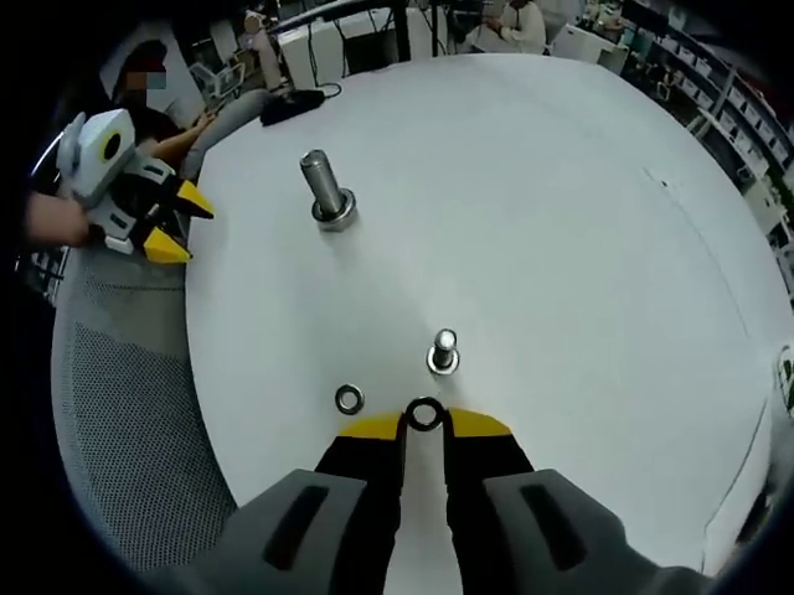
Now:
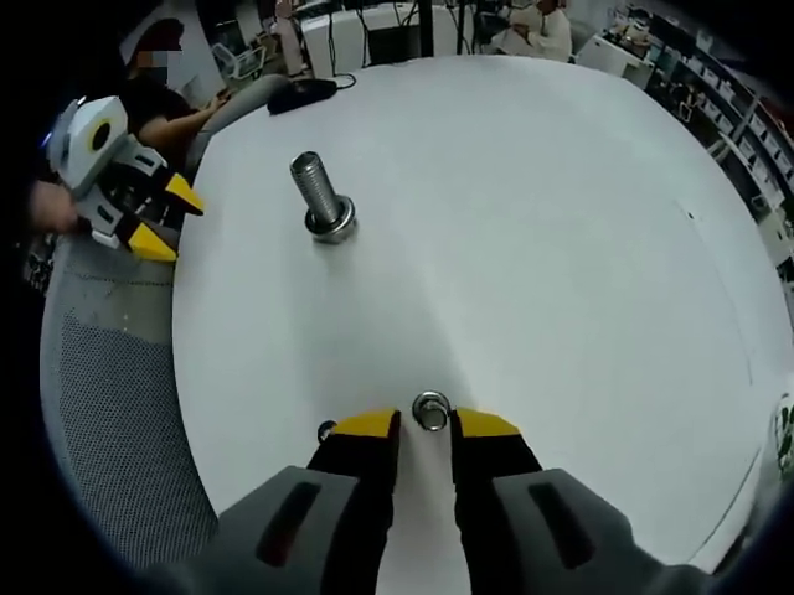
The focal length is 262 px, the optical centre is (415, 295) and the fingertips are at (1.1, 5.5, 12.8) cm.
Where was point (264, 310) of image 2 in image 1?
[278, 297]
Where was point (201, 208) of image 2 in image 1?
[212, 212]
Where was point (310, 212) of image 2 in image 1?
[317, 203]
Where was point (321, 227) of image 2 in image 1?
[327, 216]
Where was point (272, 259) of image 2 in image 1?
[282, 252]
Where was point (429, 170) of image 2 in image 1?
[418, 163]
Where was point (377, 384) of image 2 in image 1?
[385, 374]
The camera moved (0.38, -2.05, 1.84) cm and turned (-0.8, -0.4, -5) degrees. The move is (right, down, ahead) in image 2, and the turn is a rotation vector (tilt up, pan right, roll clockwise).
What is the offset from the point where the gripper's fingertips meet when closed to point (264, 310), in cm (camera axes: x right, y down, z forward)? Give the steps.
Same point in image 1: (278, 297)
Lens distortion: too large to triangulate
Depth ≈ 16.6 cm
Right of the camera ≈ -10.8 cm
Down from the camera ≈ 1.1 cm
From the fingertips = (right, down, depth) − fingertips = (-10.8, 1.1, 16.6) − (1.1, 5.5, 12.8) = (-11.9, -4.4, 3.8) cm
Between the fingers? no
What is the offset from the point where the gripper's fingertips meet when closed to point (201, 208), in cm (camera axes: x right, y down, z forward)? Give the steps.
Same point in image 1: (212, 212)
Lens distortion: too large to triangulate
Depth ≈ 16.7 cm
Right of the camera ≈ -19.3 cm
Down from the camera ≈ -7.8 cm
From the fingertips = (right, down, depth) − fingertips = (-19.3, -7.8, 16.7) − (1.1, 5.5, 12.8) = (-20.4, -13.3, 3.9) cm
Between the fingers? no
